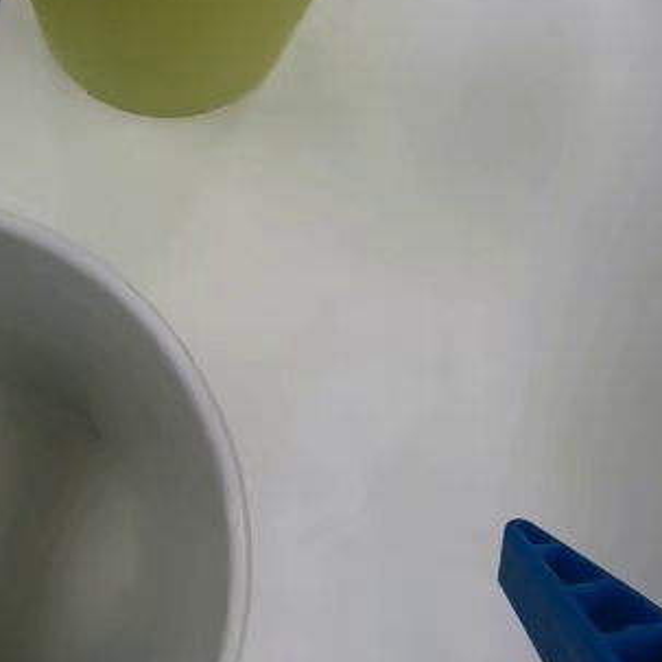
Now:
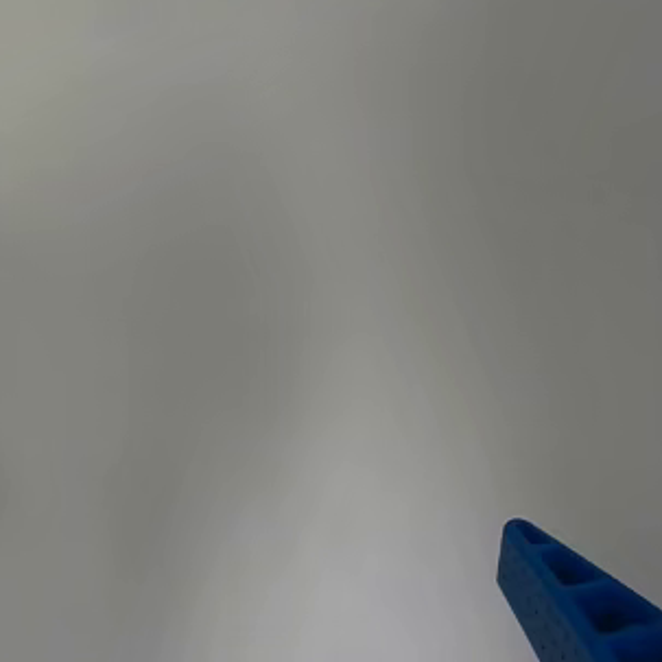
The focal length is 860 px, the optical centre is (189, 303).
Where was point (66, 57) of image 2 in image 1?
[303, 290]
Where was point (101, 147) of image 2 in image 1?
[324, 390]
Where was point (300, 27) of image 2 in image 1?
[514, 312]
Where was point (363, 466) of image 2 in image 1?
out of view
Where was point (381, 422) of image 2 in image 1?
out of view
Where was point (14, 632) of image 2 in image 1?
out of view
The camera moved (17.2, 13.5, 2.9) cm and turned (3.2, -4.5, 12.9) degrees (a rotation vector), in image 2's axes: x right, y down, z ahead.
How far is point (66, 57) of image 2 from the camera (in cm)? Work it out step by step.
In image 1: (303, 290)
Lens distortion: small
Without the rotation = (303, 290) rotated by (-3.2, 4.5, -12.9) degrees = (372, 305)
Parallax in x = 372 − 66 = 306 px
Pixels from centre = 372 − 189 = 183 px
Depth = (focal length × move right − pixels from centre × move ahead) ÷ parallax = (860 × 17.2 − 183 × 2.9) ÷ 306 = (14792 − 530.7) ÷ 306 = 14261.3 ÷ 306 = 46.6 cm
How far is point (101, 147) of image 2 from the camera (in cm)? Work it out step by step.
In image 1: (324, 390)
Lens distortion: small
Without the rotation = (324, 390) rotated by (-3.2, 4.5, -12.9) degrees = (417, 399)
Parallax in x = 417 − 101 = 316 px
Pixels from centre = 417 − 189 = 228 px
Depth = (focal length × move right − pixels from centre × move ahead) ÷ parallax = (860 × 17.2 − 228 × 2.9) ÷ 316 = (14792 − 661.2) ÷ 316 = 14130.8 ÷ 316 = 44.7 cm
